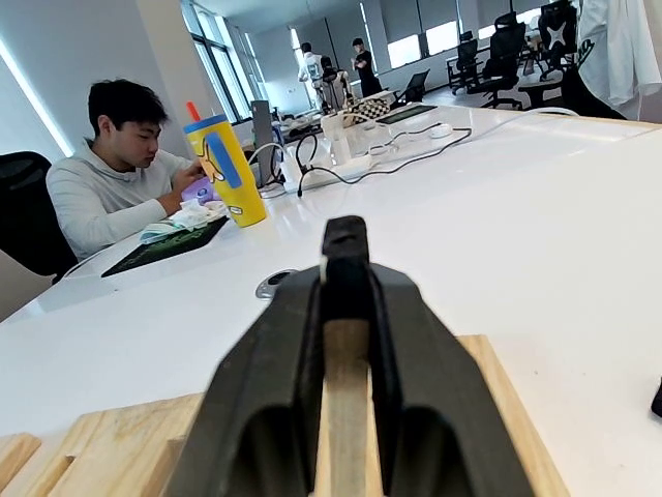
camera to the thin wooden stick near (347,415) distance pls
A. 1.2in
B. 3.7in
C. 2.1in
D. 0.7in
B
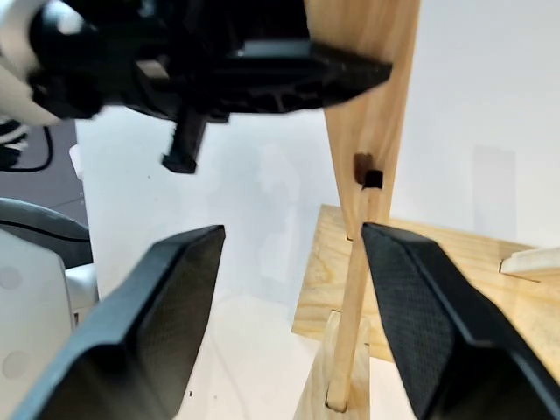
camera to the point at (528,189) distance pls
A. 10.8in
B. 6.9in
A
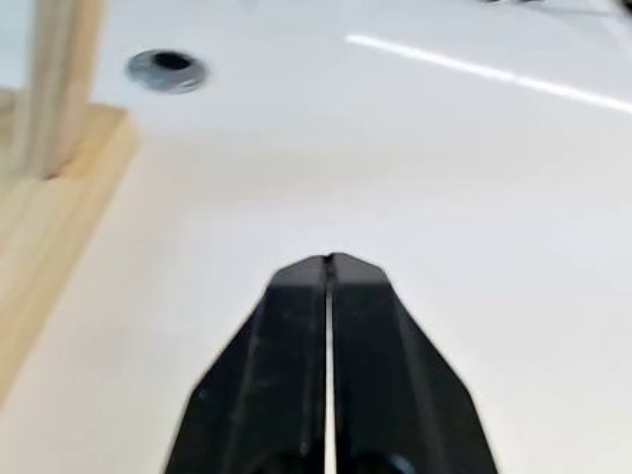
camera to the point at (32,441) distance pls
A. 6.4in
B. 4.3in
A
